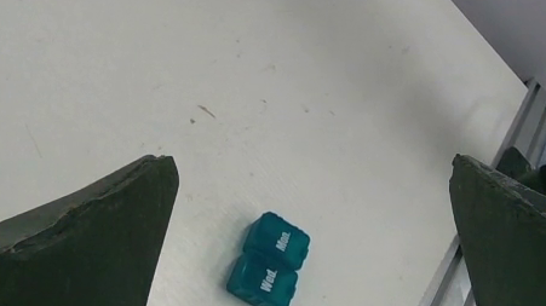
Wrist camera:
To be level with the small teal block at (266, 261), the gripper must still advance 3.8 cm.
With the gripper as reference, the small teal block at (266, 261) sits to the left.
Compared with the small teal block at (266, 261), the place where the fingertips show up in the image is higher.
